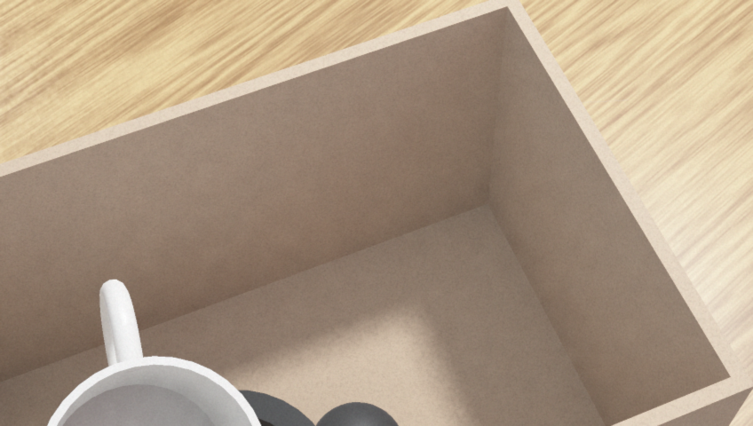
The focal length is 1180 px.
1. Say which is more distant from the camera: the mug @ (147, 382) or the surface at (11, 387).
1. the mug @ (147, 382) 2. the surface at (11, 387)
2.
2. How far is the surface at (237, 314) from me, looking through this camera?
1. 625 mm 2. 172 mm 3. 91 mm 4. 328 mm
1.
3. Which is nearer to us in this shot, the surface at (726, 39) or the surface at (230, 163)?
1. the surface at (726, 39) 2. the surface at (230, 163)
2.
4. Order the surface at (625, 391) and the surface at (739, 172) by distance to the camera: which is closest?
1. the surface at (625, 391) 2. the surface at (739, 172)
1.
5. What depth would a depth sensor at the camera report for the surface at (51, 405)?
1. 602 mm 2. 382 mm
1.
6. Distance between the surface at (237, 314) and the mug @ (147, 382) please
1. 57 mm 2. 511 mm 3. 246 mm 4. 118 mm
4.
